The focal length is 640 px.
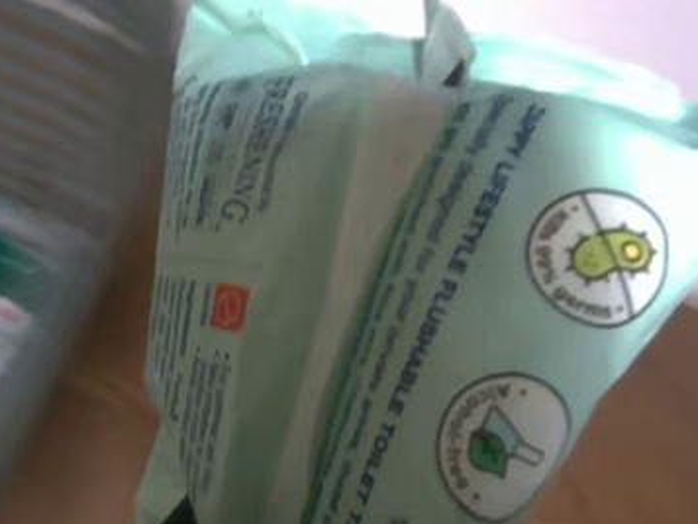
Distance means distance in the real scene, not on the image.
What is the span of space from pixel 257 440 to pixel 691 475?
67.6cm

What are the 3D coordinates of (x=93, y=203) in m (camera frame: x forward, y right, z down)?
(0.485, -0.200, -0.046)

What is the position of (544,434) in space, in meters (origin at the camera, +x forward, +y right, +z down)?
(0.067, 0.020, 0.018)

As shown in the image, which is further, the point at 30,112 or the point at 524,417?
the point at 30,112

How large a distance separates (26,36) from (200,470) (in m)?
0.378

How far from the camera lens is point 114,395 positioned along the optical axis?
47.0cm

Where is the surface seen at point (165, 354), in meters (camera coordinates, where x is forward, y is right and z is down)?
(0.085, -0.025, 0.013)

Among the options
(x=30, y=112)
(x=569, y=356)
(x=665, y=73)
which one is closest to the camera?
(x=569, y=356)

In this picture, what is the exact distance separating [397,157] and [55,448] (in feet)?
1.457

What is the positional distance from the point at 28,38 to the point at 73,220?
0.555ft

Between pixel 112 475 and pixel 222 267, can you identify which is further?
pixel 112 475

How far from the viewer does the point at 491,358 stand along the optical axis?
0.069m

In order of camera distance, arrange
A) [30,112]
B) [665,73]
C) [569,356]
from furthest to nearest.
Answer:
[665,73] > [30,112] > [569,356]

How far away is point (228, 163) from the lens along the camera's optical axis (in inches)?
3.35

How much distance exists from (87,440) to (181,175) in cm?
42.2

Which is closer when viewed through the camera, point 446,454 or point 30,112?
point 446,454

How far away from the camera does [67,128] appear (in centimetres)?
42.6

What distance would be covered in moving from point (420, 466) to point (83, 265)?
493 millimetres

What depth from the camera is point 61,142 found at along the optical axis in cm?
43.7

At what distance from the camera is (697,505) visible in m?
0.616

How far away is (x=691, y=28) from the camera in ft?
1.747

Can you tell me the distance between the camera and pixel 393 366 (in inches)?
2.85

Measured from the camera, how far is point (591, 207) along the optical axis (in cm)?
6.9
